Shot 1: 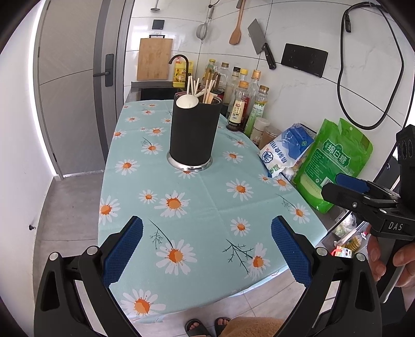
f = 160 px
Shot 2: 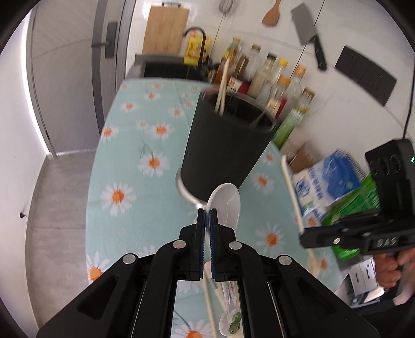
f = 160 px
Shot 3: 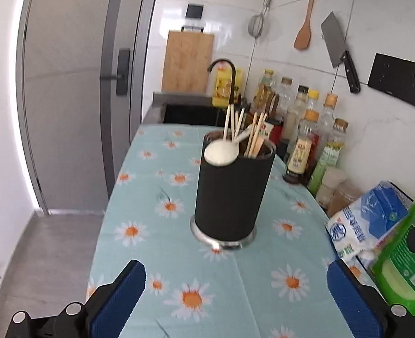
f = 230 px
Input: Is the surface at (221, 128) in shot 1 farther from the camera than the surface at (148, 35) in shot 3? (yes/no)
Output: No.
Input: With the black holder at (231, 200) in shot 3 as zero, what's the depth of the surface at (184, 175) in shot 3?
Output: 23.3 cm.
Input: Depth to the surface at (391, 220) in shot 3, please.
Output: 28.5 cm.
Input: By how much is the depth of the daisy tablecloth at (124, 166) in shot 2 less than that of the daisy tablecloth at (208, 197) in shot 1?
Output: 5.2 cm.
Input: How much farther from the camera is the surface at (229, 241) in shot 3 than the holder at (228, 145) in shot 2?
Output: 18.3 cm.
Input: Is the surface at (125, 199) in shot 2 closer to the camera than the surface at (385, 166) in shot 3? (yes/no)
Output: Yes.
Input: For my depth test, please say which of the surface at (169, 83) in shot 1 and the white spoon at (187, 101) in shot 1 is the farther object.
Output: The surface at (169, 83) in shot 1.
